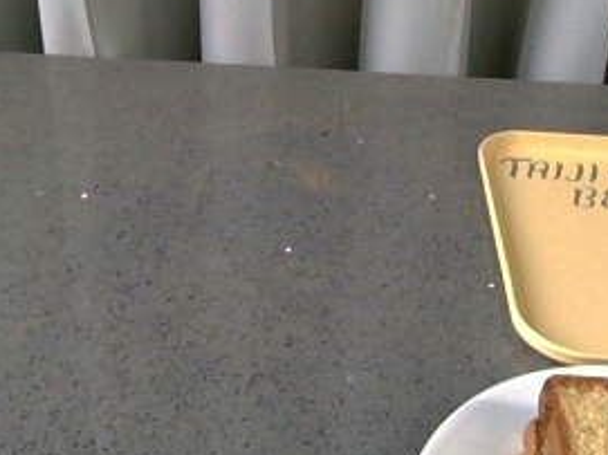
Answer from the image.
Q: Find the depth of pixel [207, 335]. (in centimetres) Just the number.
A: 45.7
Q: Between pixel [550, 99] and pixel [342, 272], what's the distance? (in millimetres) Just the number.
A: 276
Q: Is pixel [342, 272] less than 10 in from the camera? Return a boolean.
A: false
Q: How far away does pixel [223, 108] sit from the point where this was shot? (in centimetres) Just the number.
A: 66.4
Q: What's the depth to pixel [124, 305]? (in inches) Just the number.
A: 18.6
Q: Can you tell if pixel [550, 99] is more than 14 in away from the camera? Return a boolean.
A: true
